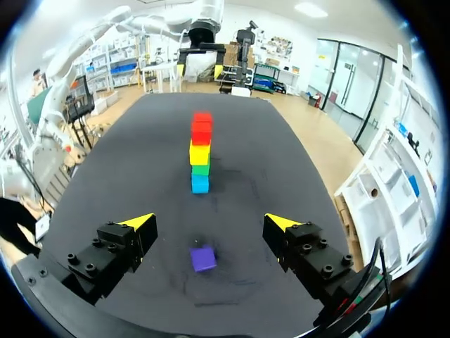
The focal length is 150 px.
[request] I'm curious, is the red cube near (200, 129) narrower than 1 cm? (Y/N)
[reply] N
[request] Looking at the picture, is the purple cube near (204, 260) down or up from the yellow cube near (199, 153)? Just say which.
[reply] down
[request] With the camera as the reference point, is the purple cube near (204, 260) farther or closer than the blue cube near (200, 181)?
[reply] closer
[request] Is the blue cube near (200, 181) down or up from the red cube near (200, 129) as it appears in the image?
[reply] down
